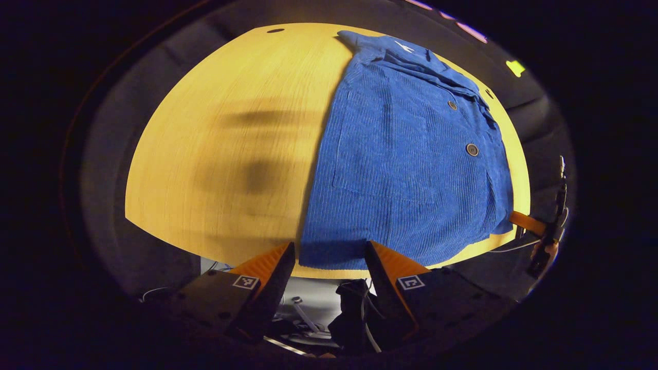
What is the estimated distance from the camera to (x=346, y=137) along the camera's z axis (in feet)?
0.55

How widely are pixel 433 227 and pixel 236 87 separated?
34.4 centimetres

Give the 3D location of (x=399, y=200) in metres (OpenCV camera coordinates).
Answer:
(0.074, 0.014, 0.161)

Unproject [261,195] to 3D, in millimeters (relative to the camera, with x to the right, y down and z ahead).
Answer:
(-68, 7, 156)

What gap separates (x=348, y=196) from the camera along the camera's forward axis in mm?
159

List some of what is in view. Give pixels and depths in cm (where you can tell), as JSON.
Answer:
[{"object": "collar", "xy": [406, 48]}, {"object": "yellow table", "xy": [216, 154], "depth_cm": 15.7}]

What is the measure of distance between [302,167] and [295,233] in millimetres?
75

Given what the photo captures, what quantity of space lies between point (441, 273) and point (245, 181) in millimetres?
191

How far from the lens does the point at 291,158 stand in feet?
0.54

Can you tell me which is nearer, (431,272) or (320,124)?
(431,272)

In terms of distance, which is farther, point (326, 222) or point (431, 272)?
point (326, 222)

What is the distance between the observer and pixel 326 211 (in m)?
0.15

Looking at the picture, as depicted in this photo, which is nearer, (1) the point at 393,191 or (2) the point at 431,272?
(2) the point at 431,272

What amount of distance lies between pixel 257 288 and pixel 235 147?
0.16 metres

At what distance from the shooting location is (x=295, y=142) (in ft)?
0.55

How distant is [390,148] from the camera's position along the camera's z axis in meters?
0.17

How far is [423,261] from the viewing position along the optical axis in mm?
155

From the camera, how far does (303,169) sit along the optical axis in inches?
6.48
